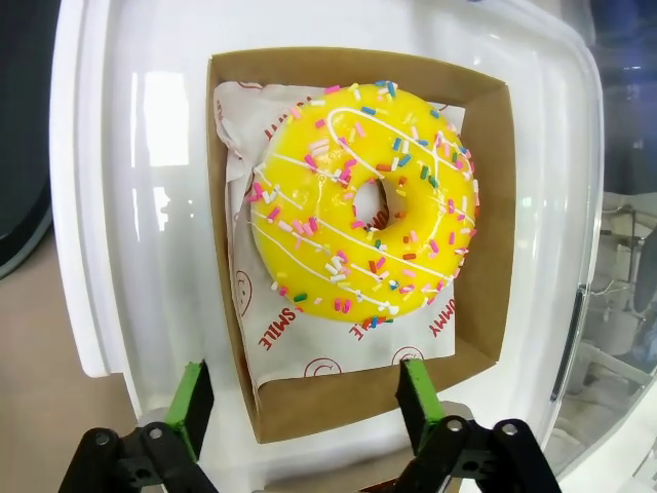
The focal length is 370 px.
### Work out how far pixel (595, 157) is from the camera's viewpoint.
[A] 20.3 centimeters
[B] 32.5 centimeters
A

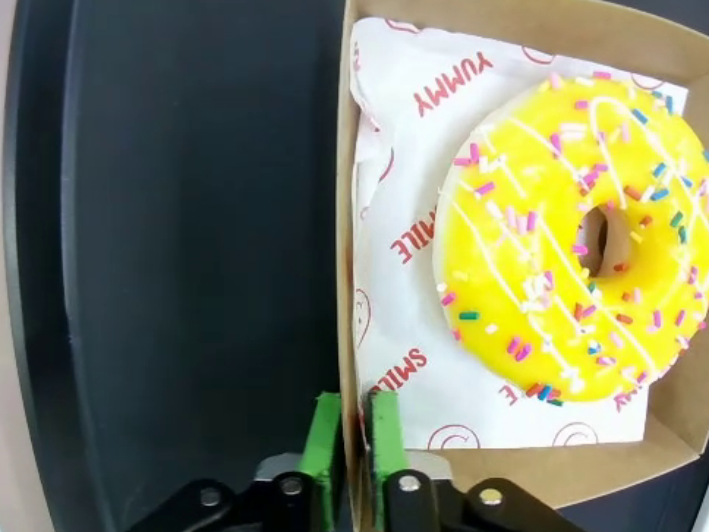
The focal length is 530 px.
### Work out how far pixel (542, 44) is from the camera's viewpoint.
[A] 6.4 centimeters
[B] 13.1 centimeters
B

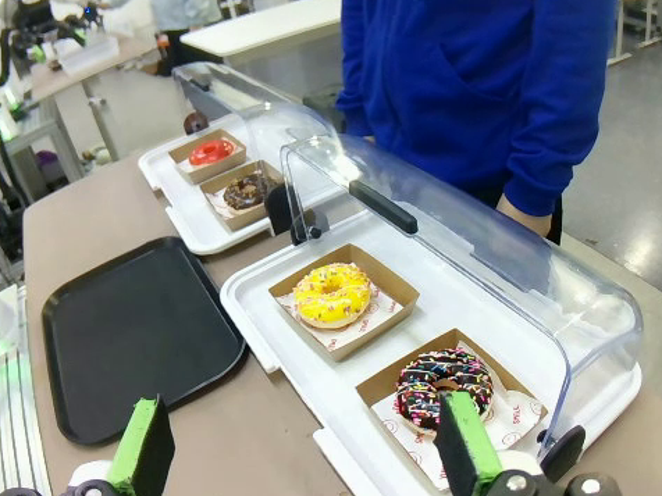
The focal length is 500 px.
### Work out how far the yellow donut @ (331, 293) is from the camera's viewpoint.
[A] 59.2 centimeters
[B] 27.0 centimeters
A

